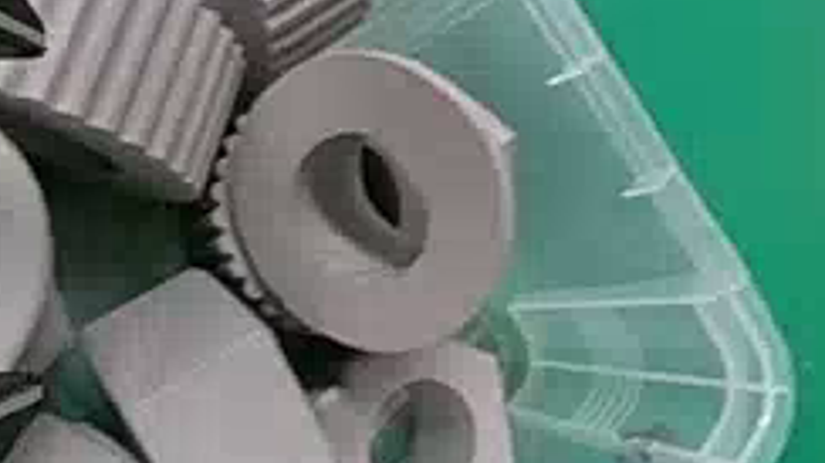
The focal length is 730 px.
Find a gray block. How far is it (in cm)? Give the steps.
Position in the image: (191, 363)
Opposite edges: (142, 453), (285, 369)
Span in pixels = sqrt((285 - 142)^2 + (453 - 369)^2) = 166 px
Actual span: about 4.9 cm
Depth = focal length * actual span / span in pixels = 730 * 4.9 / 166 = 21.5 cm
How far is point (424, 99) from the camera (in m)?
0.216
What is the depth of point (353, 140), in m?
0.265
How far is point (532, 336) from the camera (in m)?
0.360
